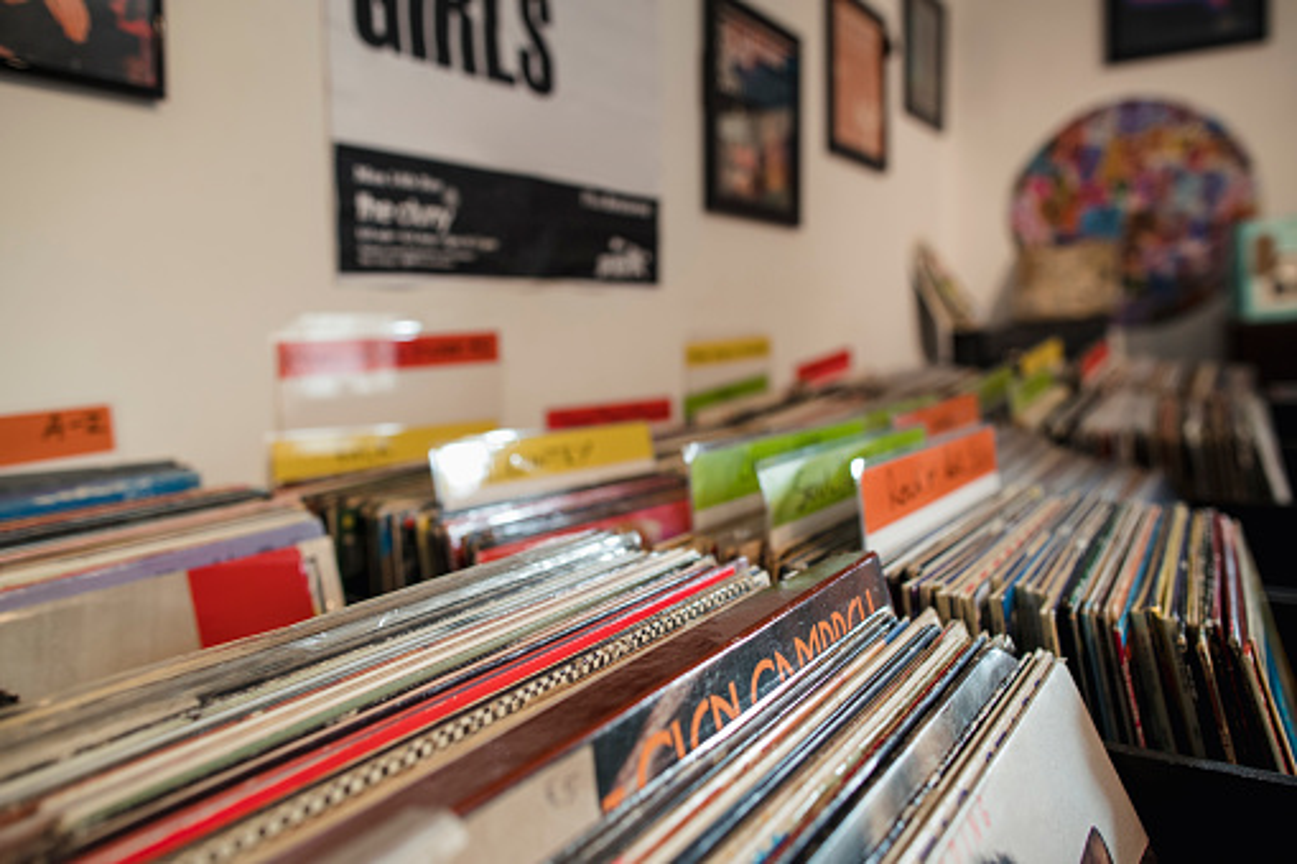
- What size is the red divider tab located at <386, 352> along its longest edge? Answer in meters. Leave out the unit.
= 0.234
- Roughly how long would you say the paper tag located at <538, 462> is? Answer in meters. Leave out the unit.
= 0.199
- What distance is the colorful circular poster located at <1142, 200> from the camera at? Answer in meters. Leave out the unit.
= 2.532
